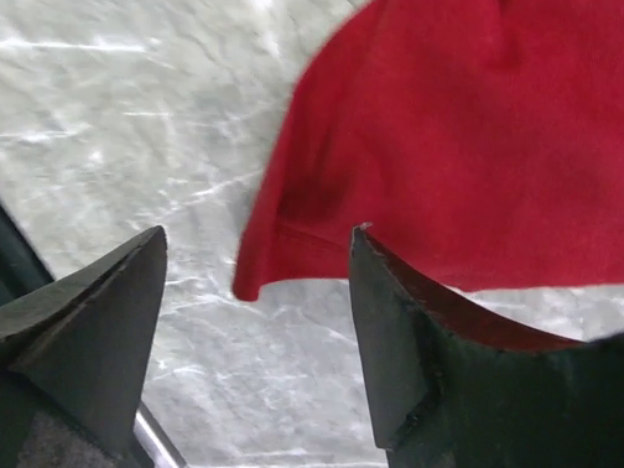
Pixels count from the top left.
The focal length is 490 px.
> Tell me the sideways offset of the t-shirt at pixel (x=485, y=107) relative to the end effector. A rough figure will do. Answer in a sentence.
For the fingers to line up with the t-shirt at pixel (x=485, y=107), the hand should shift 3 inches right.
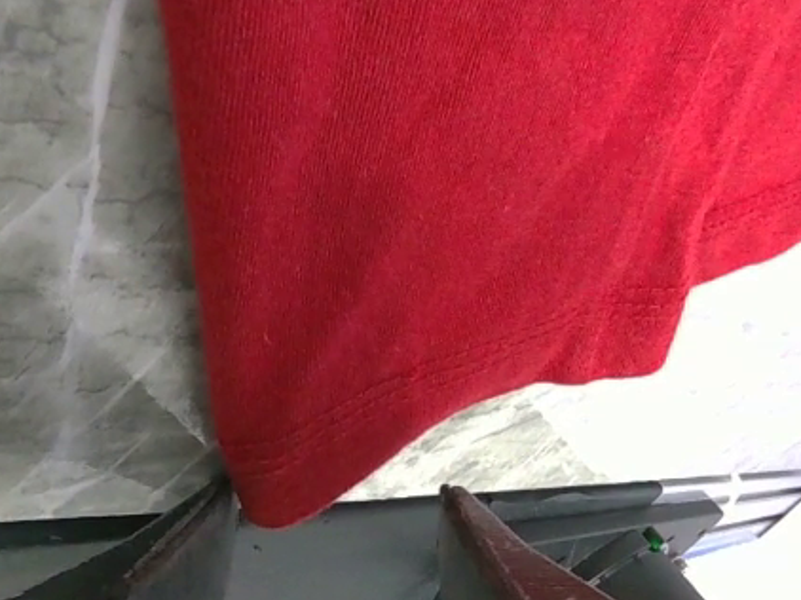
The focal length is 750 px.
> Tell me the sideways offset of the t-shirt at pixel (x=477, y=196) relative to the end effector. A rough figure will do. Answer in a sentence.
For the fingers to line up with the t-shirt at pixel (x=477, y=196), the hand should shift 1 inch right.
